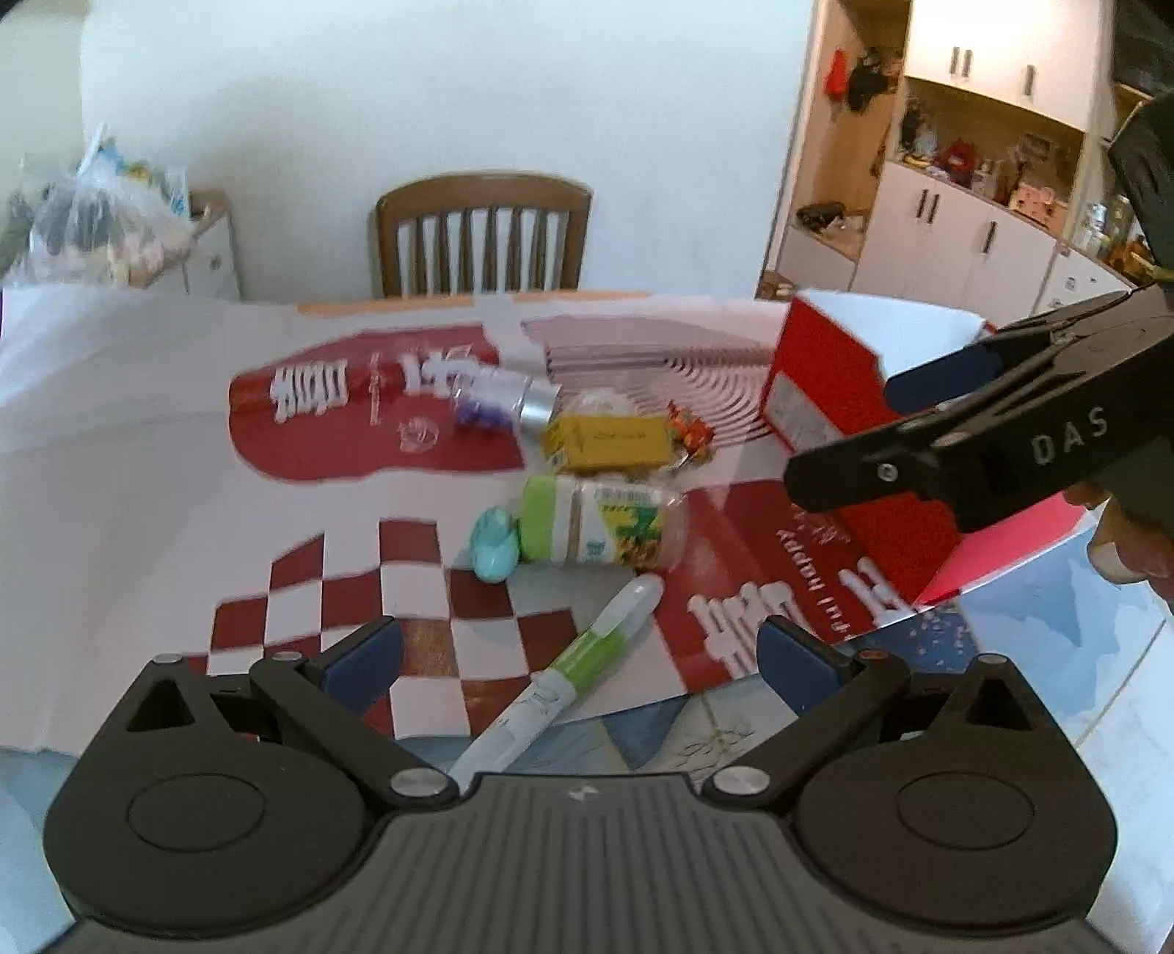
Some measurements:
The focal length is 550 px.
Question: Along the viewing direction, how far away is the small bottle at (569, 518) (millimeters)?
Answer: 264 mm.

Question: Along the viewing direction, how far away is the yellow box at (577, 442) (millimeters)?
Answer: 305 mm.

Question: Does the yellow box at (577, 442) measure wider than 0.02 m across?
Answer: Yes.

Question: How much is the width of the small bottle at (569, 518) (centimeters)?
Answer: 4.2 cm.

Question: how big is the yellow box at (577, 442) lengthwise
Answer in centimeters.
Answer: 7.7 cm.

